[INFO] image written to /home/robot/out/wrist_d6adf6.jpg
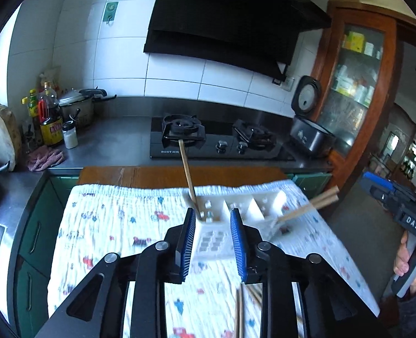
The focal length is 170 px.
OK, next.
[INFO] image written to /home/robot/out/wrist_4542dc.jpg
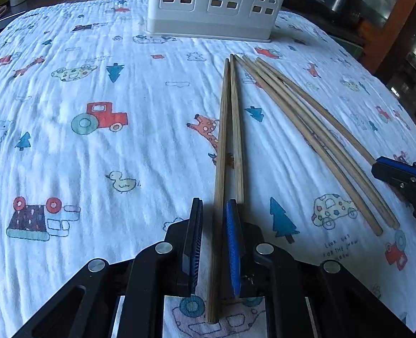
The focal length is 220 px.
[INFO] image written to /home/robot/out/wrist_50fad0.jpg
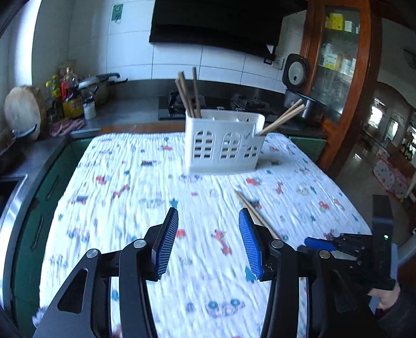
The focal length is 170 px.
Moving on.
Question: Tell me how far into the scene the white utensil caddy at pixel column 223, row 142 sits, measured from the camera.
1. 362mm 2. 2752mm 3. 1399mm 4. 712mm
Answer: 1. 362mm

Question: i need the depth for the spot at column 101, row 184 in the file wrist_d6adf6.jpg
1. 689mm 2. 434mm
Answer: 2. 434mm

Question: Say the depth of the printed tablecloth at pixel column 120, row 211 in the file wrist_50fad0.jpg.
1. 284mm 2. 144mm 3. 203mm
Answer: 1. 284mm

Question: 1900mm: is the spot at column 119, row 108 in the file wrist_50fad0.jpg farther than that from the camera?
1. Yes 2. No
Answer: 2. No

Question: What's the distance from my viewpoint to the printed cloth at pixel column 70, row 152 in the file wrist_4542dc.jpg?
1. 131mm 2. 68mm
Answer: 1. 131mm

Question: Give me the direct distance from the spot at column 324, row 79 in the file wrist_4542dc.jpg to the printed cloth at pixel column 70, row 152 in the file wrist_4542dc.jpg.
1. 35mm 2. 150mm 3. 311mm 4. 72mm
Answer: 3. 311mm

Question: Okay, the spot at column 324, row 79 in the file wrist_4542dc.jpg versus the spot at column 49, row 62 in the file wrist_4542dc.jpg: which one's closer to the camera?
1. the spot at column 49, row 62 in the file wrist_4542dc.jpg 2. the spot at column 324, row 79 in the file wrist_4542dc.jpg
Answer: 1. the spot at column 49, row 62 in the file wrist_4542dc.jpg

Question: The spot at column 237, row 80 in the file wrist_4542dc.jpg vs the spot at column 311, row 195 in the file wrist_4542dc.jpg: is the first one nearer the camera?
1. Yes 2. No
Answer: 2. No

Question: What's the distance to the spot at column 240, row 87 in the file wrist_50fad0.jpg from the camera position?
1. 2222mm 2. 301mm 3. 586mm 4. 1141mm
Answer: 4. 1141mm

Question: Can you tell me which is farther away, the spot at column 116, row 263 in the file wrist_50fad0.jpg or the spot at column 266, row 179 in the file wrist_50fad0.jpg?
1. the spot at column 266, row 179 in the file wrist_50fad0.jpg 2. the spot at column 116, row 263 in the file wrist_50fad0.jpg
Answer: 1. the spot at column 266, row 179 in the file wrist_50fad0.jpg

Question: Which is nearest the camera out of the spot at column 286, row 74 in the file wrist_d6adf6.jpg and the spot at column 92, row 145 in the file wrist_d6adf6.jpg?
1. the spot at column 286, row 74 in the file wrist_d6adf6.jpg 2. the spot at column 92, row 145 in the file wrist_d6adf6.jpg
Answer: 2. the spot at column 92, row 145 in the file wrist_d6adf6.jpg

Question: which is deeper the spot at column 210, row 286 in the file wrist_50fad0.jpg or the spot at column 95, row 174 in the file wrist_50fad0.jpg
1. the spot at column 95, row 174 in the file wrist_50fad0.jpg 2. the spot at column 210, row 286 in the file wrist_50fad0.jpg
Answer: 1. the spot at column 95, row 174 in the file wrist_50fad0.jpg

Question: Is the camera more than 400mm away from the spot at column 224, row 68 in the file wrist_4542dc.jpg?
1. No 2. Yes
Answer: 1. No

